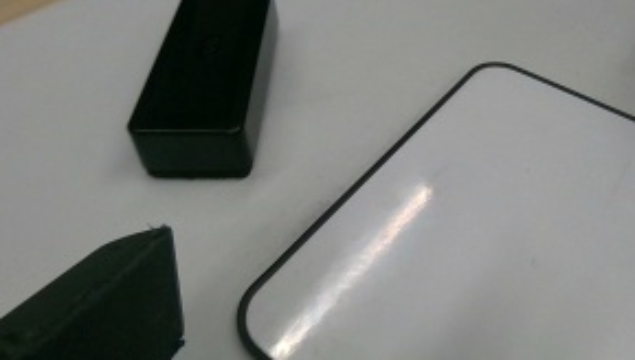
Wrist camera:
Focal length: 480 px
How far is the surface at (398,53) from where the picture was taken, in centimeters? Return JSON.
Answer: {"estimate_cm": 28.1}
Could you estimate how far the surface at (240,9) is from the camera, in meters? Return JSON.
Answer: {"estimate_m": 0.266}
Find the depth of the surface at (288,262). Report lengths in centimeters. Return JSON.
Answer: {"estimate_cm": 18.9}
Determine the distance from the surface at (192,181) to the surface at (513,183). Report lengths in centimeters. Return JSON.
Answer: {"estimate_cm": 14.6}
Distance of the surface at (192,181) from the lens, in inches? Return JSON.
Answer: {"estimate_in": 8.9}
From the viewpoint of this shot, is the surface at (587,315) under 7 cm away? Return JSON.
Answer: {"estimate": false}
